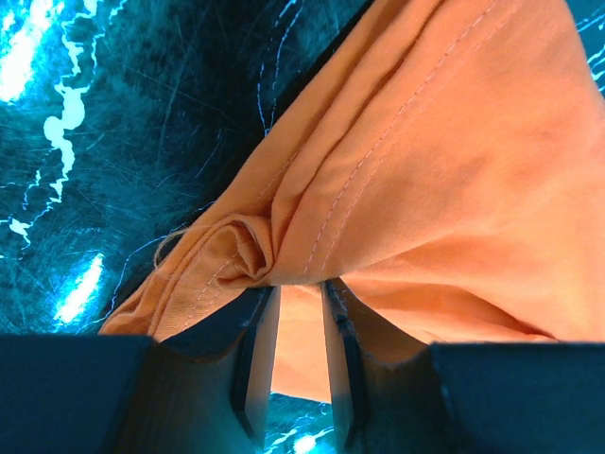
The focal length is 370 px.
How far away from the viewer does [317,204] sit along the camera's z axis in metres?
0.121

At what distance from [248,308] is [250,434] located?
3.0 centimetres

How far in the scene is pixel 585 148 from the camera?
12.6 centimetres

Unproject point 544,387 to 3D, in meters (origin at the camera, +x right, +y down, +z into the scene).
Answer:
(0.021, 0.013, 0.031)

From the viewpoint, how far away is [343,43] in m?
0.095

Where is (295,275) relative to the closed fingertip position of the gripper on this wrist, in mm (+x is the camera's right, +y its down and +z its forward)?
(-1, -3, -17)

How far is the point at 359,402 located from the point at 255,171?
0.242ft

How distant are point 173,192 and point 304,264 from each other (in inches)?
1.97

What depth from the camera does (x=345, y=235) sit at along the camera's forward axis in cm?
12.9

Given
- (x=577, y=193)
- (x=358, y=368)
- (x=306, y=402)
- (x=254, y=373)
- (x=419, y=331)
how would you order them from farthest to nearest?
(x=306, y=402) > (x=419, y=331) > (x=577, y=193) > (x=254, y=373) > (x=358, y=368)

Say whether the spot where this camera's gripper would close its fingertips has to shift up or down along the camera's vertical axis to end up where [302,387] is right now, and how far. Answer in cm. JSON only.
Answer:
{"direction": "down", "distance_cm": 7.5}

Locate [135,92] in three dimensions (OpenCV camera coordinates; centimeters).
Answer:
(-4.2, -3.5, 9.2)

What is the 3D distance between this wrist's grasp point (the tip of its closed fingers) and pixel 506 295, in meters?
0.108

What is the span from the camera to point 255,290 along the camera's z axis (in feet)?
0.382

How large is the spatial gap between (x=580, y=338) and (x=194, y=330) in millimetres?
260

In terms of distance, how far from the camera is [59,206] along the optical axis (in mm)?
109

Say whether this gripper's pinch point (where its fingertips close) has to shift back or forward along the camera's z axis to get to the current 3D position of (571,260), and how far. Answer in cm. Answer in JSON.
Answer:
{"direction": "forward", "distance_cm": 3.4}

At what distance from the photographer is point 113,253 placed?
4.94 inches

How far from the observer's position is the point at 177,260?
5.03 inches

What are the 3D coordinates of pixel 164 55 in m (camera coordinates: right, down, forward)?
(-0.034, -0.042, 0.088)

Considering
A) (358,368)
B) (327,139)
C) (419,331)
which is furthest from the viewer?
(419,331)

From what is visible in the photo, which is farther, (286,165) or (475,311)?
(475,311)

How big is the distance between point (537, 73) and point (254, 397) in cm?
12.0

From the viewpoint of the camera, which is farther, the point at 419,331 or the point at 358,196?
the point at 419,331

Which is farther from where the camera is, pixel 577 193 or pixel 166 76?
pixel 577 193

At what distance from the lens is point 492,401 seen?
30 mm

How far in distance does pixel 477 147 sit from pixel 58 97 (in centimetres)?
12.3
